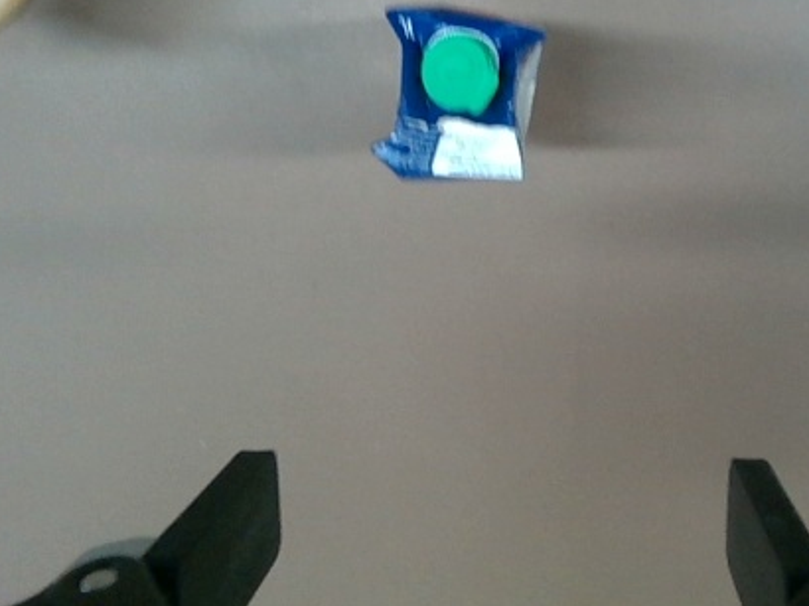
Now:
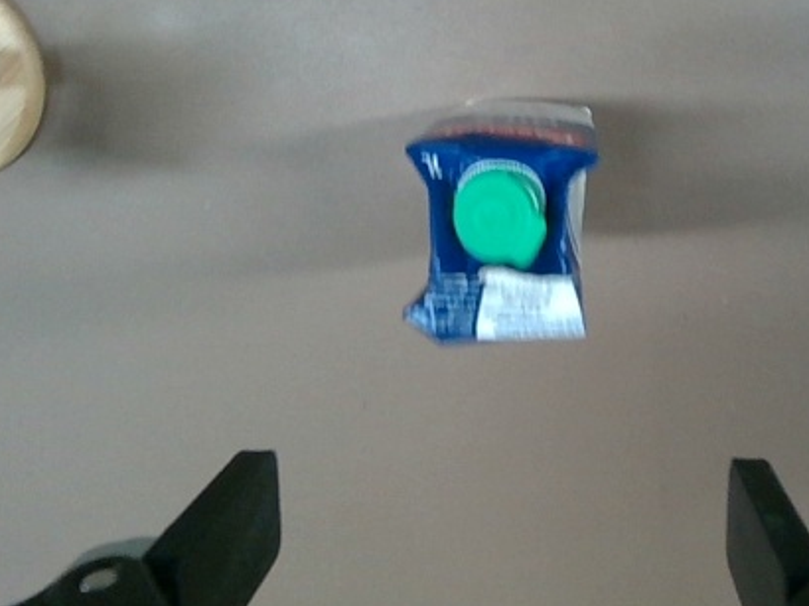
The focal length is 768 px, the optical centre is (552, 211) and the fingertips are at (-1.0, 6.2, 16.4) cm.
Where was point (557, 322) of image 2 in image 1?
[500, 167]
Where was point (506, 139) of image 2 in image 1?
[470, 14]
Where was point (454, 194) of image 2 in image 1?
[424, 52]
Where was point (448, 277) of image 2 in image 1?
[412, 121]
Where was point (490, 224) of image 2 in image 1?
[452, 77]
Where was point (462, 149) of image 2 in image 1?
[433, 17]
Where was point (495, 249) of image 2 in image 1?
[454, 99]
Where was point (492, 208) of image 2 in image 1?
[454, 64]
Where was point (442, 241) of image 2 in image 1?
[411, 90]
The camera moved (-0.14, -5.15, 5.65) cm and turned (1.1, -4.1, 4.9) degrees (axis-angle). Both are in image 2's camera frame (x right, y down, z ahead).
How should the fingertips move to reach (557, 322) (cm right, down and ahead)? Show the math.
Match in image 1: (500, 167)
Lens distortion: small
Corrected for the turn = (500, 167) rotated by (-1.1, 4.1, -4.9) degrees = (552, 184)
Shift in y = 184 - 322 = -138 px
Pixels from centre = 184 - 211 = -27 px
Depth = (focal length * move down - pixels from centre * move ahead) / shift = (768 * (-5.15) - (-27) * 5.65) / (-138) = (-3955.2 - (-152.55)) / (-138) = -3802.65 / (-138) = 27.6 cm
Right of the camera = (x - centre x) * depth / focal length = (557 - 552) * 27.6 / 768 = 0.2 cm
Down from the camera = (y - centre y) * depth / focal length = (322 - 211) * 27.6 / 768 = 4.0 cm
From the fingertips = (right, down, depth) - fingertips = (0.2, 4.0, 27.6) - (-1.0, 6.2, 16.4) = (1.2, -2.2, 11.2) cm
Between the fingers? no
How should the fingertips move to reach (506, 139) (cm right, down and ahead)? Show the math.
Match in image 1: (470, 14)
Lens distortion: small
Corrected for the turn = (470, 14) rotated by (-1.1, 4.1, -4.9) degrees = (510, 36)
Shift in y = 36 - 139 = -103 px
Pixels from centre = 36 - 211 = -175 px
Depth = (focal length * move down - pixels from centre * move ahead) / shift = (768 * (-5.15) - (-175) * 5.65) / (-103) = (-3955.2 - (-988.75)) / (-103) = -2966.45 / (-103) = 28.8 cm
Right of the camera = (x - centre x) * depth / focal length = (506 - 552) * 28.8 / 768 = -1.7 cm
Down from the camera = (y - centre y) * depth / focal length = (139 - 211) * 28.8 / 768 = -2.7 cm
From the fingertips = (right, down, depth) - fingertips = (-1.7, -2.7, 28.8) - (-1.0, 6.2, 16.4) = (-0.7, -8.9, 12.4) cm
Between the fingers? no
